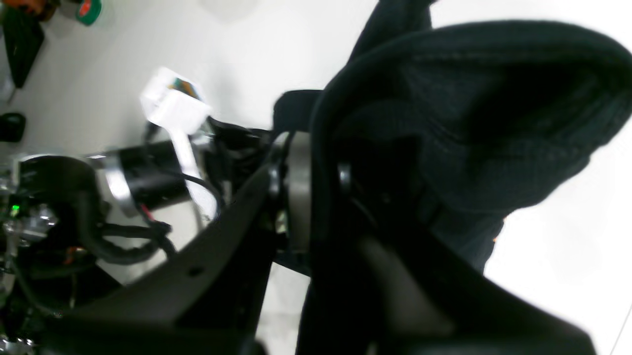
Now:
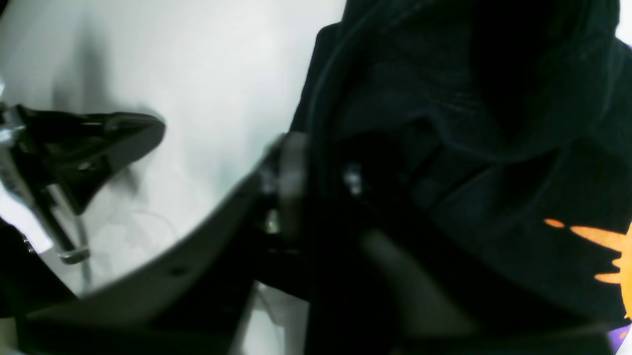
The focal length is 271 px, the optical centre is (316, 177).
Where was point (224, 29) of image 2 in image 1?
[224, 92]
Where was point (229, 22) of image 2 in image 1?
[228, 87]
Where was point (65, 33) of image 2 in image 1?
[113, 96]
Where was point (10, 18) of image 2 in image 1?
[68, 85]
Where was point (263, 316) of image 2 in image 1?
hidden
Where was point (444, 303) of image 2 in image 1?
on the gripper
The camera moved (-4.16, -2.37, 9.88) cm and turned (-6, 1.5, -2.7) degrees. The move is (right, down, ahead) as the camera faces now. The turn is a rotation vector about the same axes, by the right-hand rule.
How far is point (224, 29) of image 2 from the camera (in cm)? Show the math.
Match in image 1: (224, 92)
Lens distortion: small
Corrected for the turn = (224, 92) rotated by (6, -1.5, 2.7) degrees = (217, 54)
Parallax in y = 54 − 29 = 25 px
Pixels from centre = 54 − 177 = -123 px
Depth = (focal length × move down − pixels from centre × move ahead) ÷ parallax = (271 × (-2.37) − (-123) × 9.88) ÷ 25 = (-642.27 − (-1215.24)) ÷ 25 = 572.97 ÷ 25 = 22.9 cm
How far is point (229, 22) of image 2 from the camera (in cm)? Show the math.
Match in image 1: (228, 87)
Lens distortion: small
Corrected for the turn = (228, 87) rotated by (6, -1.5, 2.7) degrees = (221, 49)
Parallax in y = 49 − 22 = 27 px
Pixels from centre = 49 − 177 = -128 px
Depth = (focal length × move down − pixels from centre × move ahead) ÷ parallax = (271 × (-2.37) − (-128) × 9.88) ÷ 27 = (-642.27 − (-1264.64)) ÷ 27 = 622.37 ÷ 27 = 23.1 cm
